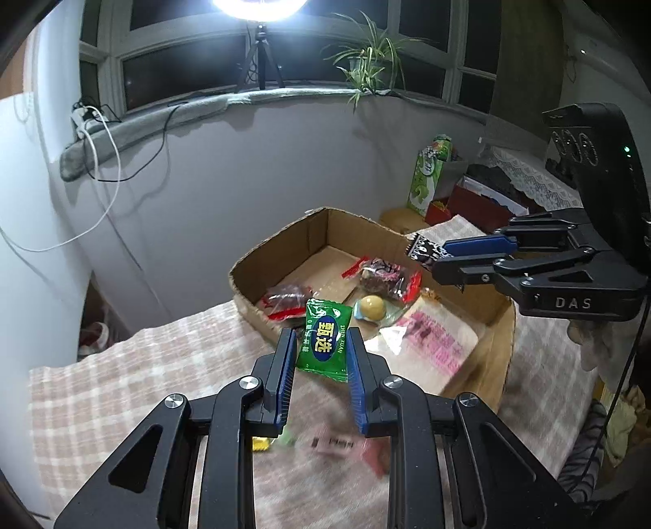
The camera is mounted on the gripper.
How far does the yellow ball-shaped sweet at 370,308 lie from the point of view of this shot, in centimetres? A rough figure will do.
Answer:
25 centimetres
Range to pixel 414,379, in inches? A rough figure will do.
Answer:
7 inches
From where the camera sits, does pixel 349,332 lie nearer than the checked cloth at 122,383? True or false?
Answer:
true
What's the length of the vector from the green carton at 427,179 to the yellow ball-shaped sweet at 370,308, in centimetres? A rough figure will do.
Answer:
75 centimetres
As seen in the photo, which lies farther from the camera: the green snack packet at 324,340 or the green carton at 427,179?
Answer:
the green carton
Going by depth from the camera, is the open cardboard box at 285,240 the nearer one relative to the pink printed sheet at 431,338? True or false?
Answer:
false
